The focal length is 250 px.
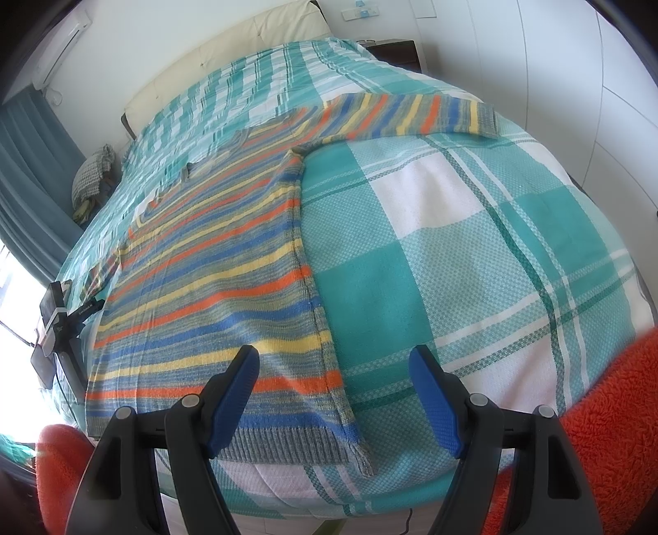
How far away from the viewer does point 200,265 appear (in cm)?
23.5

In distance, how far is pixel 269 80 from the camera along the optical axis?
894 millimetres

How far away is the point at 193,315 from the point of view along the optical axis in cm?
20.0

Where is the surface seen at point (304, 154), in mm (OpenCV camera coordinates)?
(-34, -163, 291)

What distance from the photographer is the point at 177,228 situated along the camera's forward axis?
1.031 ft

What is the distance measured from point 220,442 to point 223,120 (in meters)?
1.008

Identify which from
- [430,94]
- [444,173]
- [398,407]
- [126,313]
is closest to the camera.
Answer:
[398,407]

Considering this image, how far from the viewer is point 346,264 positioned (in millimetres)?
179

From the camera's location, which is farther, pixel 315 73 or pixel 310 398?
pixel 315 73

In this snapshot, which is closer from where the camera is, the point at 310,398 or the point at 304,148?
the point at 310,398

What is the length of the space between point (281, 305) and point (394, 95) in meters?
0.350

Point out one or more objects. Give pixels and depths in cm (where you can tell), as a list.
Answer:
- small striped knit sweater (214, 280): 21.3 cm
- stand (52, 324)

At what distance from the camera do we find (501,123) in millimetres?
215

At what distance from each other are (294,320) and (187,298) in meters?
0.125

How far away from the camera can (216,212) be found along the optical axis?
29.0 cm

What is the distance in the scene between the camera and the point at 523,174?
16.0 cm

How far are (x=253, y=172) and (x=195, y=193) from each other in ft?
0.421

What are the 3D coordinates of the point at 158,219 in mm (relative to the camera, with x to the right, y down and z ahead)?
(-323, -119, 380)
